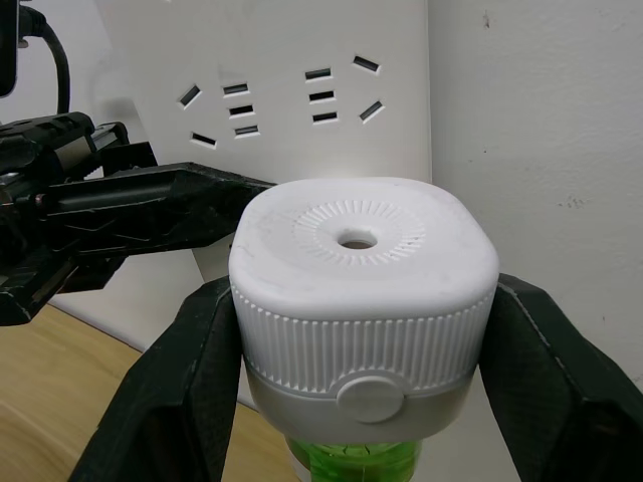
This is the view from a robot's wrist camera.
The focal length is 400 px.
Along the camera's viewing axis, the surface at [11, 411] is 14 in out.
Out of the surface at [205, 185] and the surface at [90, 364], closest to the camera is the surface at [205, 185].
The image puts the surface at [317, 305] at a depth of 3 in.
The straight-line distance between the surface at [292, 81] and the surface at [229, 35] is 1 in.
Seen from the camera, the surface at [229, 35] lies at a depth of 4 in.
